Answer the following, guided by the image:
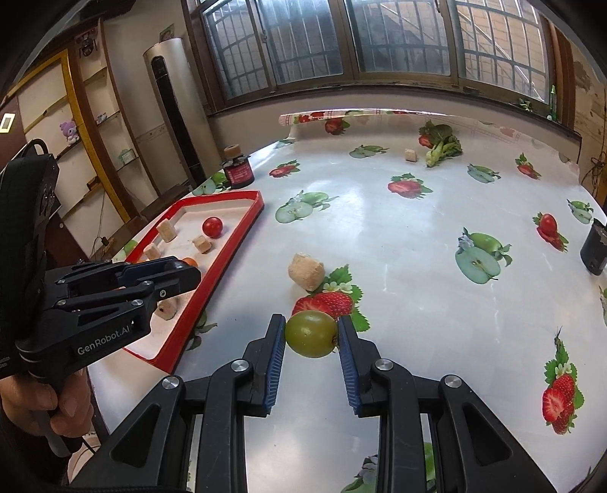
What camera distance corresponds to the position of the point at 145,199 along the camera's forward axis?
174.9 cm

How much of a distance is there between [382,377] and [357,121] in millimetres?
641

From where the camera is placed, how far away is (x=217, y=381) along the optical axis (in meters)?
0.065

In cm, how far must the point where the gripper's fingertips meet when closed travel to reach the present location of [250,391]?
6.7

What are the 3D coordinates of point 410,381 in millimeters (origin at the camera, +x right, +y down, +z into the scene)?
(33, 39, 64)

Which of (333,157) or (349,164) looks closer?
(349,164)

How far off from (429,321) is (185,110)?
2106 millimetres

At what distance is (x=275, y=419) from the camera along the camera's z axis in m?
0.153

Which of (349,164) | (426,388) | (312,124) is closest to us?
(426,388)

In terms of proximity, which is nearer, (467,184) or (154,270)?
(154,270)

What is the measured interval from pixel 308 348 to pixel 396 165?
417 millimetres

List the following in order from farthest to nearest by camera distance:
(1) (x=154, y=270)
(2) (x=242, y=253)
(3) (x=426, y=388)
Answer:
(2) (x=242, y=253) > (1) (x=154, y=270) > (3) (x=426, y=388)

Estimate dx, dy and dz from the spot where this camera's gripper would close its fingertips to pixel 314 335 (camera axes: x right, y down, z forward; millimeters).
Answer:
(1, 0, -19)

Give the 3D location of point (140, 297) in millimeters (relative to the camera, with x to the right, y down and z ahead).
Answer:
(-99, 21, 110)

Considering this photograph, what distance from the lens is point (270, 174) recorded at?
0.486 metres

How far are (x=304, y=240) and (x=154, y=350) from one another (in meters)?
0.232

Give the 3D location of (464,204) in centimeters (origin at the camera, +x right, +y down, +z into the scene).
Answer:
(23.8, -8.7, 29.3)

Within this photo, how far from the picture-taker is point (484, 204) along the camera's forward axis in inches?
11.20

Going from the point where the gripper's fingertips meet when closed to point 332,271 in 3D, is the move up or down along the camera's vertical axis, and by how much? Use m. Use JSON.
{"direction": "up", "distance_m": 0.025}

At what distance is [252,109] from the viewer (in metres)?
1.535

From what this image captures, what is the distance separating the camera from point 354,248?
27.1 centimetres

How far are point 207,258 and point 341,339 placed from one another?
266 mm

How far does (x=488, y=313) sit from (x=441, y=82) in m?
1.333

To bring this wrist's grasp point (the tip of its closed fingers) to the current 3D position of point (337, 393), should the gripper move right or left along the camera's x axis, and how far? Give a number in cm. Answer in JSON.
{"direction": "right", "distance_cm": 2.0}

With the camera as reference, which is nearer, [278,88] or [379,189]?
[379,189]

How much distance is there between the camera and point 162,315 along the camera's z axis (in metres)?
0.235

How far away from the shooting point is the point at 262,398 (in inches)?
2.48
